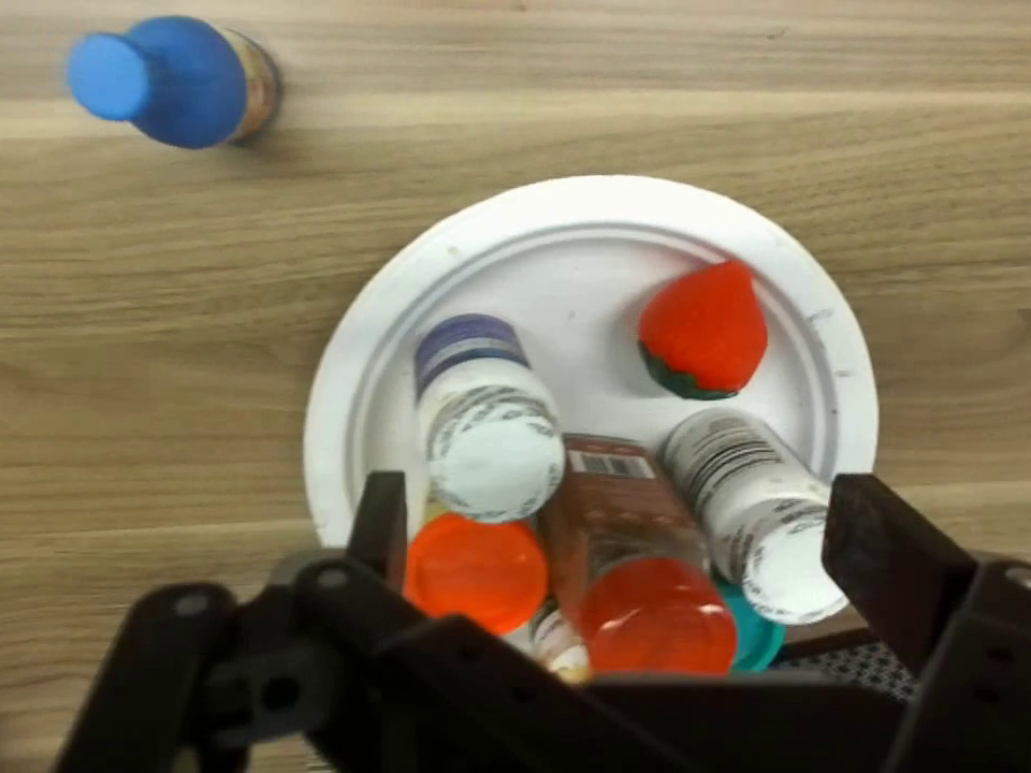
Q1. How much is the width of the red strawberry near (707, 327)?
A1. 4.1 cm

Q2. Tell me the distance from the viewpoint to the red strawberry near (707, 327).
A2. 25.6 cm

